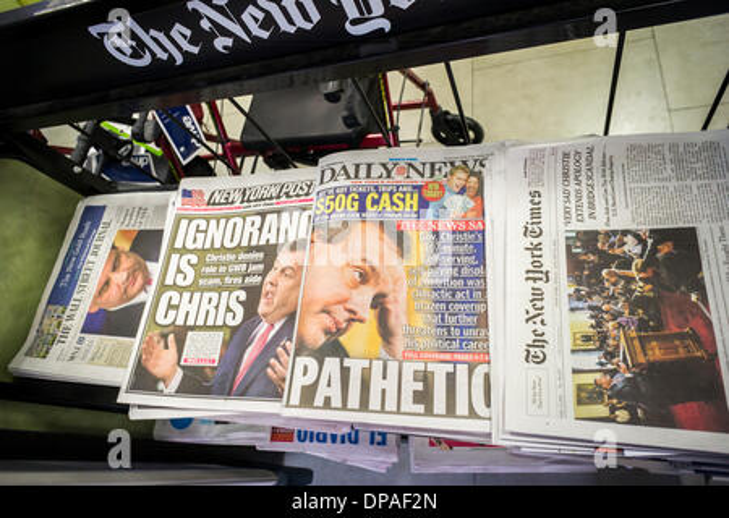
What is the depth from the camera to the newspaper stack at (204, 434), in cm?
68.4
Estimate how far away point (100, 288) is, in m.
0.636
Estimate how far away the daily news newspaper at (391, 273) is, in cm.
49.2
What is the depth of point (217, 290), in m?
0.551
